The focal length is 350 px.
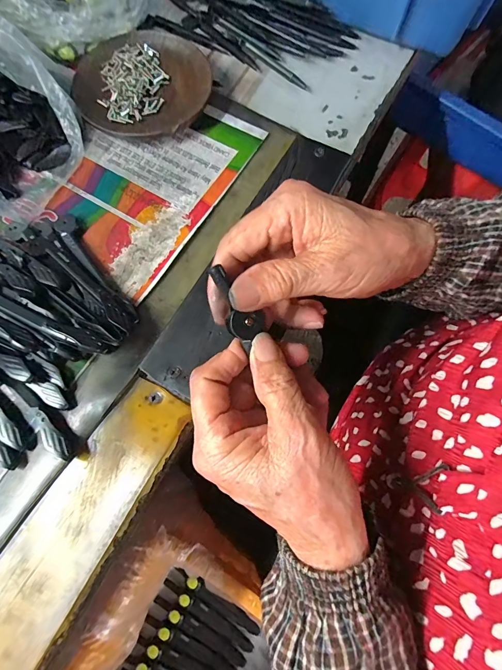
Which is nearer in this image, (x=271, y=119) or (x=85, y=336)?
(x=85, y=336)

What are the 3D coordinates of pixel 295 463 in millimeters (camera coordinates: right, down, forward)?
(20, 59, 159)

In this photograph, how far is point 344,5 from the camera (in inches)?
12.96

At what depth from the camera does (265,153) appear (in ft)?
0.955

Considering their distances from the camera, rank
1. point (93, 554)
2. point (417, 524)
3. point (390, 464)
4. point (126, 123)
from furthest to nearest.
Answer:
point (126, 123)
point (390, 464)
point (417, 524)
point (93, 554)

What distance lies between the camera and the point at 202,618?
16.96 inches

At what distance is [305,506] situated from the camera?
0.511ft

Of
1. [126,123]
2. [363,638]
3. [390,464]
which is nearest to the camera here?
[363,638]

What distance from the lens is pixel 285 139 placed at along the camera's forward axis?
0.297 metres

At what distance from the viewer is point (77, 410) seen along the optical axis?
0.714ft

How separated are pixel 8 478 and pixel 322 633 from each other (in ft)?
0.632

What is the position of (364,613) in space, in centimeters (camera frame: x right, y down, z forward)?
(5.2, 12.9, 16.0)

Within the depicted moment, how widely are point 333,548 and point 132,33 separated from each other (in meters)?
0.427

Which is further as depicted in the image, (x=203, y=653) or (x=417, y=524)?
(x=203, y=653)

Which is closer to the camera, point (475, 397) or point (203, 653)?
point (475, 397)

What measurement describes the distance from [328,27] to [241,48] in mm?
87

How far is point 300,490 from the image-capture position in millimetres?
157

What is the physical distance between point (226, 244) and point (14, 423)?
17.0cm

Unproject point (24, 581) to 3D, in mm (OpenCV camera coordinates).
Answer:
(-124, 135, 190)

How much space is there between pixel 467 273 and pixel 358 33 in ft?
0.935

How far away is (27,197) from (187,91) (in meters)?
0.161

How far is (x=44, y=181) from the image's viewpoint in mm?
279

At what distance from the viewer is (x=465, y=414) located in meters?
0.205
